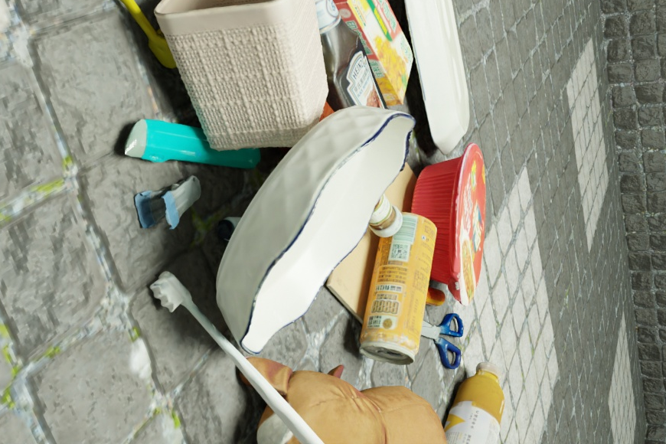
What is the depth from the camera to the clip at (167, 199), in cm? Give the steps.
Opposite edges: (137, 214), (201, 193)
Real span across the line of sight: about 4.6 cm
Span in pixels = sqrt((201 - 137)^2 + (214 - 193)^2) = 67 px
Focal length: about 700 px
Depth = focal length * real span / span in pixels = 700 * 4.6 / 67 = 48.1 cm
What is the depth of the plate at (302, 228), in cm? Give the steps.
Opposite edges: (406, 112), (237, 343)
Real span across the line of sight: about 21.1 cm
Span in pixels = sqrt((406 - 237)^2 + (343 - 112)^2) = 286 px
Depth = focal length * real span / span in pixels = 700 * 21.1 / 286 = 51.6 cm
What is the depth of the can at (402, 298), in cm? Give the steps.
Opposite edges: (414, 213), (386, 361)
Real span across the line of sight: about 15.2 cm
Span in pixels = sqrt((414 - 386)^2 + (361 - 213)^2) = 151 px
Depth = focal length * real span / span in pixels = 700 * 15.2 / 151 = 70.5 cm
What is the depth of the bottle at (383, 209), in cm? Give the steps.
Opposite edges: (322, 117), (396, 230)
Real span across the line of sight: about 12.4 cm
Span in pixels = sqrt((396 - 322)^2 + (230 - 117)^2) = 135 px
Depth = focal length * real span / span in pixels = 700 * 12.4 / 135 = 64.3 cm
